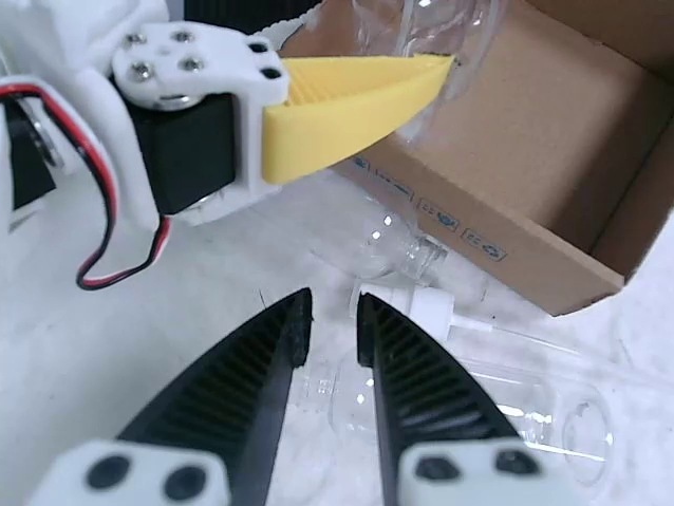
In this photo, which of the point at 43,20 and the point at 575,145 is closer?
the point at 43,20

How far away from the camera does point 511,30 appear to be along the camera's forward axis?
0.259 meters

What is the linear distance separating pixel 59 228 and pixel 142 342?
6.9cm

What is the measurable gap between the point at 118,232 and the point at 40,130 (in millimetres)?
136

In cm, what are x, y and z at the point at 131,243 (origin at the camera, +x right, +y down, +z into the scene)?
(-9.6, -0.4, 22.4)

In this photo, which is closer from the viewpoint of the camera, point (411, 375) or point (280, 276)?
point (411, 375)

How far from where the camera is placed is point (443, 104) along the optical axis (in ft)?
0.801

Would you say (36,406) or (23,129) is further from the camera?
(36,406)

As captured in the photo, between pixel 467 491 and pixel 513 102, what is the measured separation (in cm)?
22.1

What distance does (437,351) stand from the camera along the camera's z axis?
10.7cm

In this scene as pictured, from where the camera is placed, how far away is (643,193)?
0.203 meters

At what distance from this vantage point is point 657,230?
0.165 m

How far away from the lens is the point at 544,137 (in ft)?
0.781

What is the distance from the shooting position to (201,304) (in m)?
0.216

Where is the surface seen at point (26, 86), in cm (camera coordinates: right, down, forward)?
(-5.9, -3.2, 9.1)

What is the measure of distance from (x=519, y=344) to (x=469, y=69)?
0.141 metres

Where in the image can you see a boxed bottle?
[443,21]

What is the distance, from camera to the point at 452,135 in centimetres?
24.0
